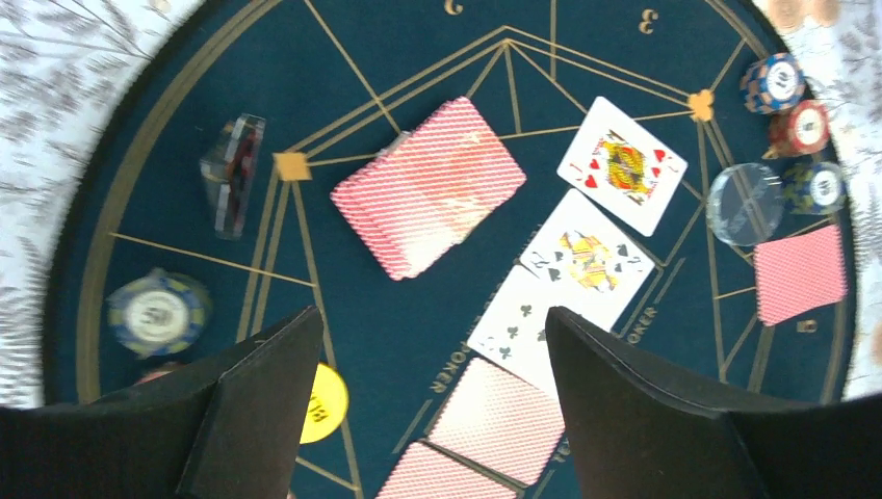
Question: To make the slanted card at x=620, y=165's bounding box enclose the disc at x=329, y=399 as well, do you extend it on the left or right side?
Answer: Left.

Question: In a pixel editor, which arrow, right or left, would you hold to drag a marker placed on the disc at x=329, y=399 over to the red-backed card at x=497, y=426?
Answer: Right.

Question: If you index the photo as a matrix with rows counted from the top, does the red-backed card at x=497, y=426 sit in an earlier row than the slanted card at x=620, y=165?
Answer: No.

